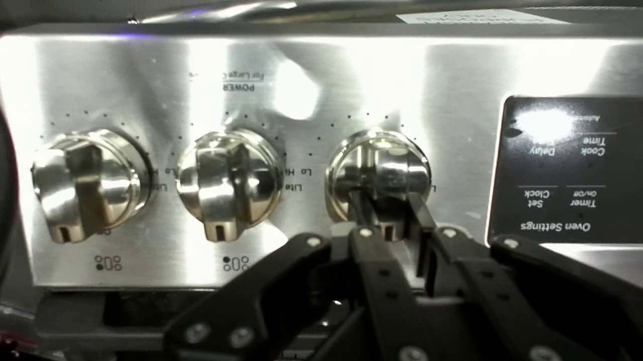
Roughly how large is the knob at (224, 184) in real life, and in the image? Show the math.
Actual size ≈ 5.3 cm
Endpoints: (187, 209), (274, 151)
Size in pixels = √((274 - 187)² + (209 - 151)²) = 105 px
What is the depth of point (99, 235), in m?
0.210
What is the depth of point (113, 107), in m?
0.187
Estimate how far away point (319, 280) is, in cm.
11.7
